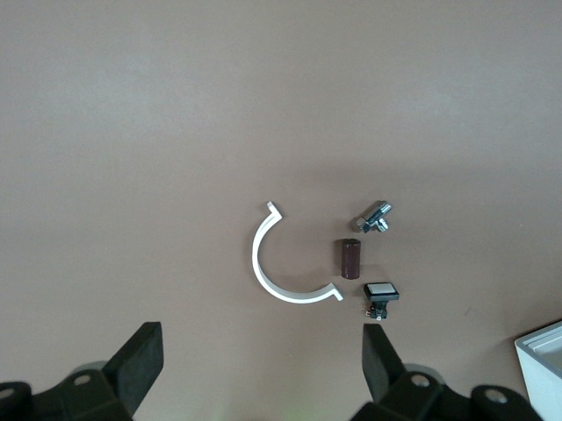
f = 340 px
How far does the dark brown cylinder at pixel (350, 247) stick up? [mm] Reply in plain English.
Its top is 21 mm up.
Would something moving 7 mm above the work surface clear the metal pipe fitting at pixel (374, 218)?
no
